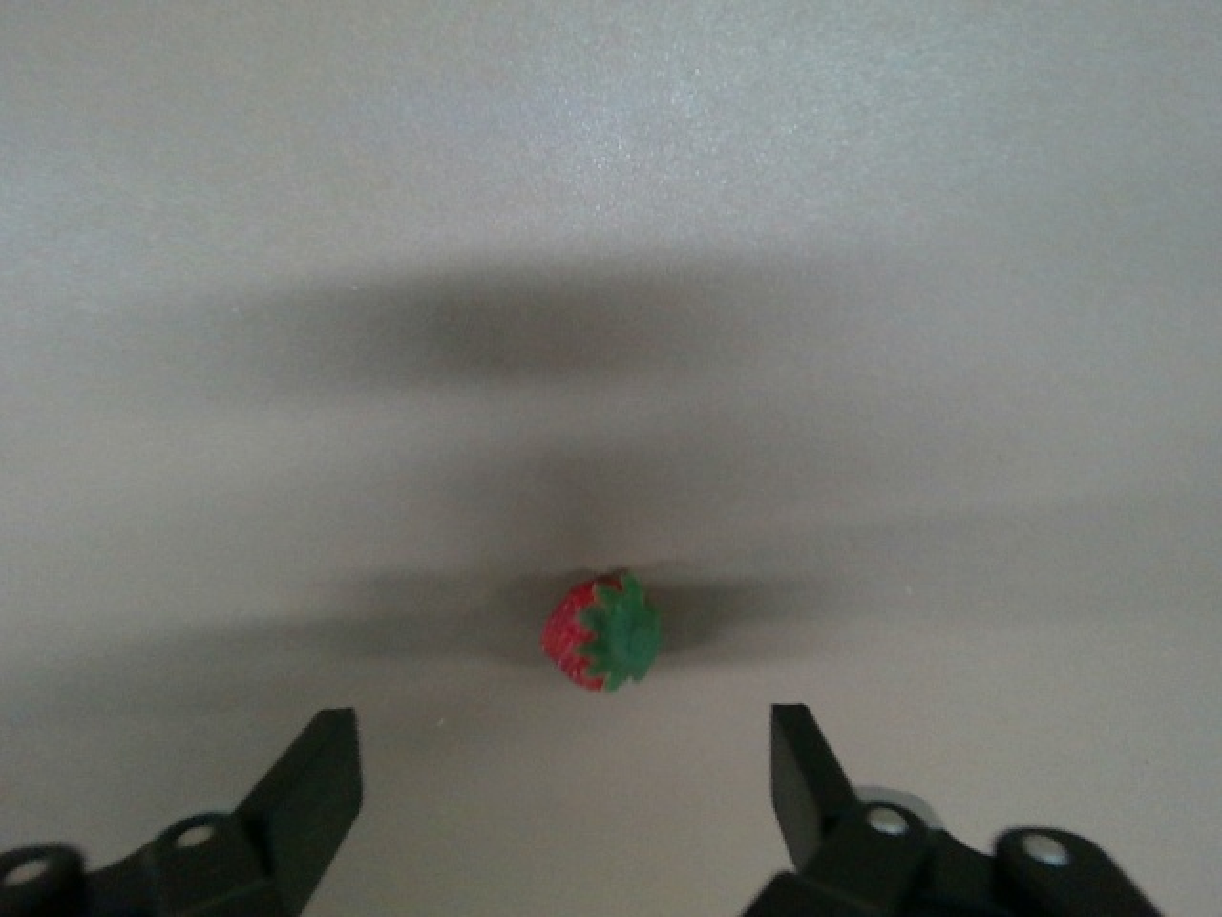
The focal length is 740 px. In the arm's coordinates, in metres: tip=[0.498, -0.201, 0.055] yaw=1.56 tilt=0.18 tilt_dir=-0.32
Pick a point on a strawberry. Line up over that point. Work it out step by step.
Strawberry: pixel (604, 631)
Going straight down, the gripper lands at: (585, 625)
Error right in the image: about 0.005 m
Error up in the image: about -0.002 m
Image right, in the arm's axes = (cos(yaw), sin(yaw)) = (cos(1.56), sin(1.56)) = (0.011, 1.000)
Image up, in the arm's axes = (-sin(yaw), cos(yaw)) = (-1.000, 0.011)
Move = error right * image right + error up * image up = 0.005 * (0.011, 1.000) + (-0.002) * (-1.000, 0.011) = (0.002, 0.005) m
New position = tip + move = (0.498, -0.201) + (0.002, 0.005) = (0.500, -0.196) m
Distance to move = sqrt(0.002^2 + 0.005^2) = 0.005 m
Lined up before moving (within 0.02 m)? 0.005 < 0.02, so yes
